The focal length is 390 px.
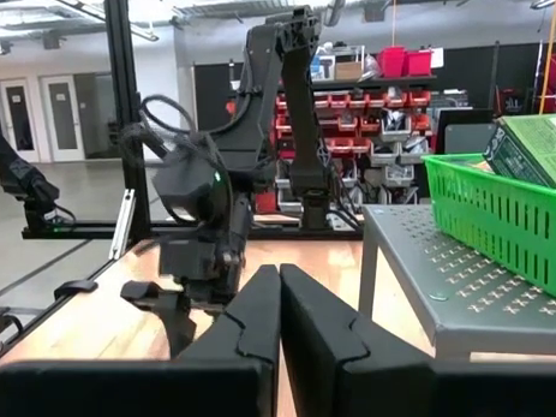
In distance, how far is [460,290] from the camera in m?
0.218

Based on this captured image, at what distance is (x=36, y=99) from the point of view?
444.8cm

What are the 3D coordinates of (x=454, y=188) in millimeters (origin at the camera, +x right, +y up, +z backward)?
(119, 14, -276)

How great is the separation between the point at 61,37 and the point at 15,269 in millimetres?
3031

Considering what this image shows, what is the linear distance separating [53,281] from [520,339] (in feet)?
9.370

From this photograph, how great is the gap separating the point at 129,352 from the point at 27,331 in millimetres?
150

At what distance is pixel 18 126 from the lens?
4.504 m

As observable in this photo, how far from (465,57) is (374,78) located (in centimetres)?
212.9

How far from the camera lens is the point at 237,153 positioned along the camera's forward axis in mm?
445

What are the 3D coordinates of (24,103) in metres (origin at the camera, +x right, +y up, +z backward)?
(-3.099, 1.282, -4.448)

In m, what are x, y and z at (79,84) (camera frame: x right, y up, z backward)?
(-2.377, 1.486, -4.440)

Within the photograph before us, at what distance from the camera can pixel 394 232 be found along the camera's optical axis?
312mm

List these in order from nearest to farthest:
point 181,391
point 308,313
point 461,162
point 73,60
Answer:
point 181,391 → point 308,313 → point 461,162 → point 73,60

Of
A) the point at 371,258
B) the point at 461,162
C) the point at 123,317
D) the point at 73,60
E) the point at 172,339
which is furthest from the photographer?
the point at 73,60

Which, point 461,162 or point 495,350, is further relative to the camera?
point 461,162

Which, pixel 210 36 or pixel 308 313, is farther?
pixel 210 36

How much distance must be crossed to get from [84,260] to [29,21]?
3.161 meters

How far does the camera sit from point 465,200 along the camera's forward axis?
10.46 inches

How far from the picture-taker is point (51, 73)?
439.9cm

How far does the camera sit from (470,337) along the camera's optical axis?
18.3 cm

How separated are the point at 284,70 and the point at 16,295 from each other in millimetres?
2508

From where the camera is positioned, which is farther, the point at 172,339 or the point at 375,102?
the point at 375,102

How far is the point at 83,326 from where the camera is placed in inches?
18.27
